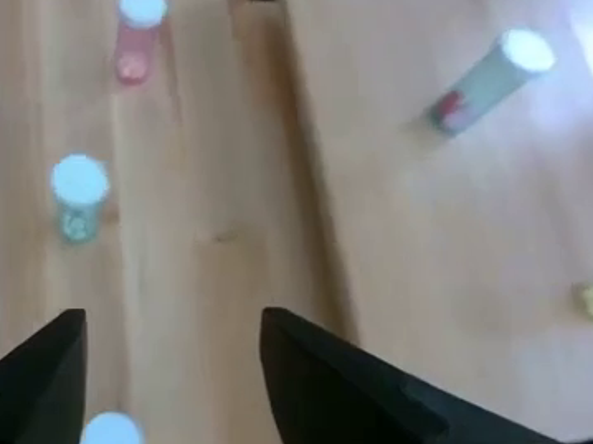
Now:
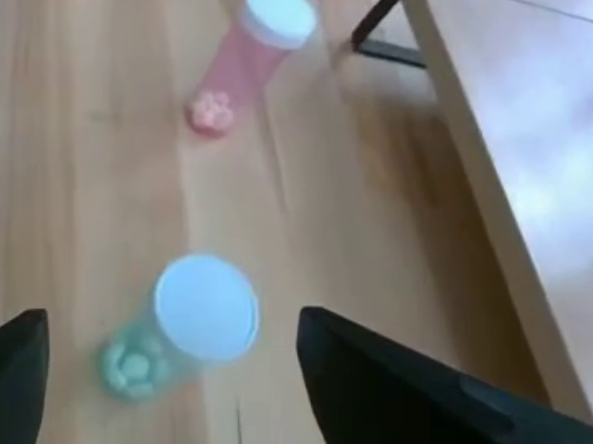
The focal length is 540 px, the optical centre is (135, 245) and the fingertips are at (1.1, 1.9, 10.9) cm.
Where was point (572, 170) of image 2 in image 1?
[373, 74]
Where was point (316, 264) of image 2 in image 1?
[201, 161]
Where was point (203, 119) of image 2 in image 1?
[123, 73]
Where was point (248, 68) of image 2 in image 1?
[135, 40]
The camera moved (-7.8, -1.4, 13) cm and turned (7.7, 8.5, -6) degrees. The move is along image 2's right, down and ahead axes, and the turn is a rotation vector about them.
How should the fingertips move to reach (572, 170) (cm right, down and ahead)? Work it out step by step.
Match in image 1: (373, 74)
Lens distortion: small
Corrected for the turn = (373, 74) rotated by (-7.7, -8.5, 6) degrees = (289, 177)
Disparity in x = 289 − 572 = -283 px
Pixels from centre = 289 − 135 = 154 px
Depth = (focal length × move right − pixels from centre × move ahead) ÷ disparity = (540 × (-7.8) − 154 × 13) ÷ (-283) = (-4212 − 2002) ÷ (-283) = -6214 ÷ (-283) = 22.0 cm
Right of the camera ≈ 18.1 cm
Down from the camera ≈ -3.1 cm
Offset = (right, down, depth) − fingertips = (18.1, -3.1, 22.0) − (1.1, 1.9, 10.9) = (17.0, -5.0, 11.1) cm
Between the fingers? no
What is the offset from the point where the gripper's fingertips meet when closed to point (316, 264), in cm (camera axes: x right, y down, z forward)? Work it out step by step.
Match in image 1: (201, 161)
Lens distortion: small
Corrected for the turn = (201, 161) rotated by (-7.7, -8.5, 6) degrees = (125, 238)
Disparity in x = 125 − 316 = -191 px
Pixels from centre = 125 − 135 = -10 px
Depth = (focal length × move right − pixels from centre × move ahead) ÷ disparity = (540 × (-7.8) − (-10) × 13) ÷ (-191) = (-4212 − (-130)) ÷ (-191) = -4082 ÷ (-191) = 21.4 cm
Right of the camera = (x − centre x) × depth ÷ focal length = (316 − 135) × 21.4 ÷ 540 = 7.2 cm
Down from the camera = (y − centre y) × depth ÷ focal length = (264 − 245) × 21.4 ÷ 540 = 0.8 cm
Offset = (right, down, depth) − fingertips = (7.2, 0.8, 21.4) − (1.1, 1.9, 10.9) = (6.1, -1.1, 10.5) cm
Between the fingers? no
